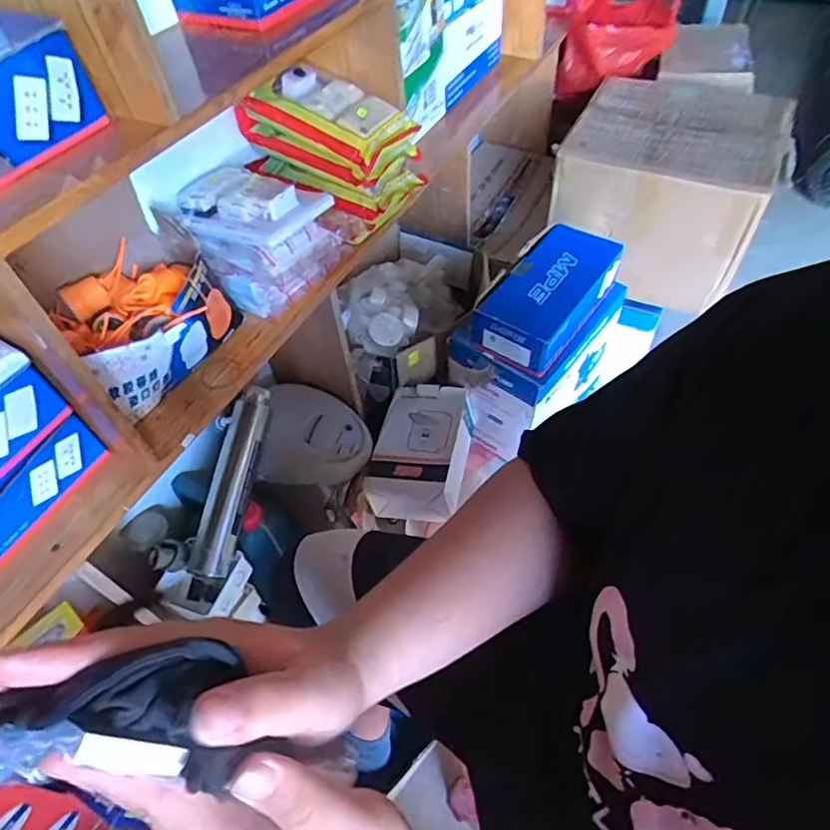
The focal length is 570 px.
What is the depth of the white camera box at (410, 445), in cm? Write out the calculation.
Edges: (433, 385), (403, 521)
Physical size ≈ 25.6 cm
Size in the image = sqrt((433 - 403)^2 + (521 - 385)^2) = 139 px
Distance = focal length * physical size / size in the image = 570 * 25.6 / 139 = 105.0 cm
